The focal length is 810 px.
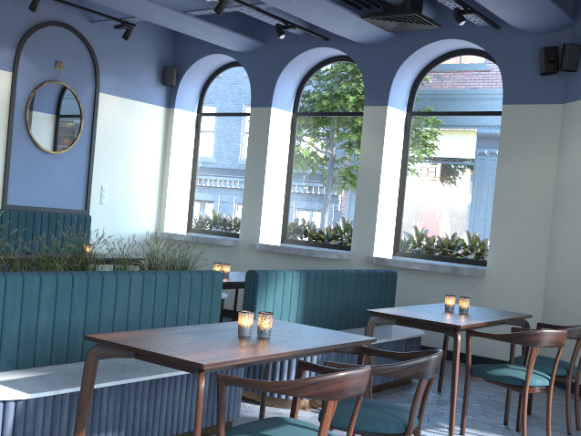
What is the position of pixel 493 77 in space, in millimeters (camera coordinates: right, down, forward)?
(2204, -1522, 9042)

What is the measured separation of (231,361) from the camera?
3277 mm

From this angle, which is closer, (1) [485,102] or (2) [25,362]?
(2) [25,362]

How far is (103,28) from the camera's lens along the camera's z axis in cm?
993

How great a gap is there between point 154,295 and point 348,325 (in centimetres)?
244

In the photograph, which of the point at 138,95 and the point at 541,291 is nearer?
the point at 541,291

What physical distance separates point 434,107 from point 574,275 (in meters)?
2.69

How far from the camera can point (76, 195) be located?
9.75 metres

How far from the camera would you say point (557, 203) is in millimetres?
8043

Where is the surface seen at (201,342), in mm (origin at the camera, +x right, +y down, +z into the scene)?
(-405, 564, 3635)

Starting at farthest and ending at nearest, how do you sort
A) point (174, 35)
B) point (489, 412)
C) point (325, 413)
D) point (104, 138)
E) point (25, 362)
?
point (174, 35)
point (104, 138)
point (489, 412)
point (25, 362)
point (325, 413)

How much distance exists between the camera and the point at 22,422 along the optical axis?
11.8 feet

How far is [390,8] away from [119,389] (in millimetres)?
5558

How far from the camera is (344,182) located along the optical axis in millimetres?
10009

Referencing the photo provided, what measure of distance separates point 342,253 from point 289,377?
3703 millimetres

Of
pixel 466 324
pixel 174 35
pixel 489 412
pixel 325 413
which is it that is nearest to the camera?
pixel 325 413

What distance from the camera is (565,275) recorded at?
25.6 ft

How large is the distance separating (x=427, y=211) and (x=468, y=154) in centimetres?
78

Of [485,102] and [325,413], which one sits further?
[485,102]

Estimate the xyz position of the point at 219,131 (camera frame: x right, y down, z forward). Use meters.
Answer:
(-0.98, -1.19, 11.14)

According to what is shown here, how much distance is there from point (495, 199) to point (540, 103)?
1034 mm

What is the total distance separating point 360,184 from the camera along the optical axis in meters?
9.31

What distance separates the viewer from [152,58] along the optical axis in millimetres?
10687
